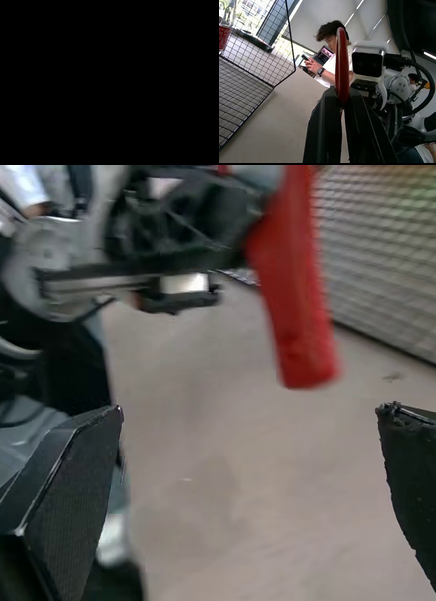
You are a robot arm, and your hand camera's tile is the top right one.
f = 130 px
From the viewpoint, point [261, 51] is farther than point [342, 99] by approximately 474 millimetres.
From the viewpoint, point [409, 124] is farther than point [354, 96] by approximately 225 millimetres.
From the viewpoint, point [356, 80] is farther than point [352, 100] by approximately 133 millimetres.
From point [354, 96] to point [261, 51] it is 571 millimetres.
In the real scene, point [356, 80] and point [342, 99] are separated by 133 millimetres, point to point.
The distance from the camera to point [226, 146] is 156 millimetres.
